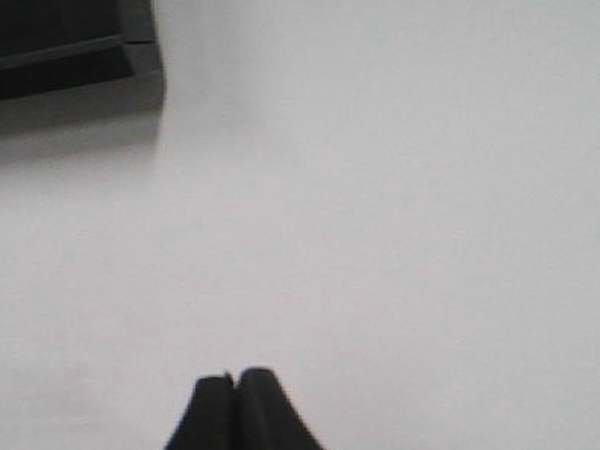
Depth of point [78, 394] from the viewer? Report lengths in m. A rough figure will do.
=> 0.57 m
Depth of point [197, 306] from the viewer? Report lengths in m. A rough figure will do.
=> 0.55 m
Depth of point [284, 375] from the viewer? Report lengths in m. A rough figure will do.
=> 0.54 m
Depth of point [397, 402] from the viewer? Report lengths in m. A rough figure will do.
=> 0.53 m
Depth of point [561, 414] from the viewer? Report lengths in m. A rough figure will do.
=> 0.51 m
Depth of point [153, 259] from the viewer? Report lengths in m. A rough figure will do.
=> 0.55 m
